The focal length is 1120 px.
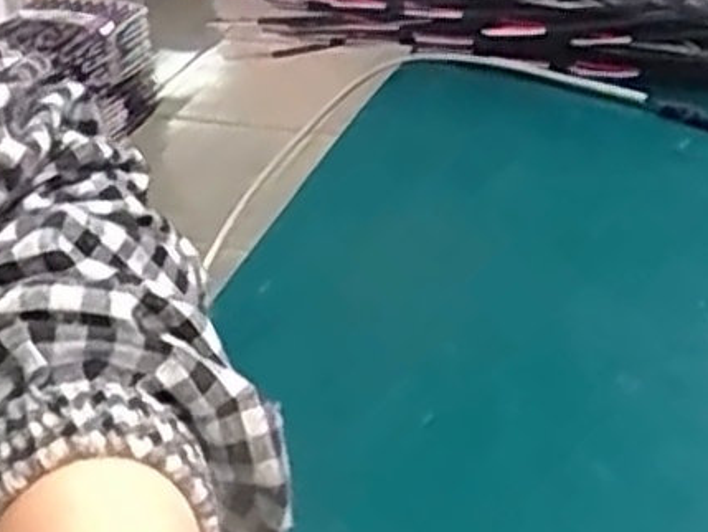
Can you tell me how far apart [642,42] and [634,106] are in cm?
3.5

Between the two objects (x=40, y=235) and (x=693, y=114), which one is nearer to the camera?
(x=40, y=235)

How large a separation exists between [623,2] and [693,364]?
0.718 ft

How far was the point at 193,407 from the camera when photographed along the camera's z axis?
25.0 cm

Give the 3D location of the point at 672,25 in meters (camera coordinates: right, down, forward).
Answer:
(0.145, -0.110, 0.510)

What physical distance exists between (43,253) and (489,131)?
0.984ft

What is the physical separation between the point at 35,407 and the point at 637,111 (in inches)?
13.56

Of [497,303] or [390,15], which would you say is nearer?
[497,303]

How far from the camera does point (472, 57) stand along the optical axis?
21.66 inches

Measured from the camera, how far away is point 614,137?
49.4 cm

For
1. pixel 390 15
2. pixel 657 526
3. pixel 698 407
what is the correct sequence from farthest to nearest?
1. pixel 390 15
2. pixel 698 407
3. pixel 657 526

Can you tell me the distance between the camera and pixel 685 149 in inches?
18.65

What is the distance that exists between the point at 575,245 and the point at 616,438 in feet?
0.372

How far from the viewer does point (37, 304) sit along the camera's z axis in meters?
0.243

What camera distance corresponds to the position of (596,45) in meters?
0.520

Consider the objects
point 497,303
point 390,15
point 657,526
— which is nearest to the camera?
point 657,526

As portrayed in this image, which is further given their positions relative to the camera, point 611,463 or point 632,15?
point 632,15

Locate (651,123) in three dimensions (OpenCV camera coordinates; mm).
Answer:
(130, -63, 494)

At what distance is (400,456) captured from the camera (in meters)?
0.348

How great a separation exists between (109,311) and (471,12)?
1.094 feet

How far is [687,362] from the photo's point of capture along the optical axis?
363 mm

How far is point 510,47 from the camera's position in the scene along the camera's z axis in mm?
538

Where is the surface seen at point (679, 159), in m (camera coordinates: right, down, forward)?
(0.135, -0.045, 0.469)
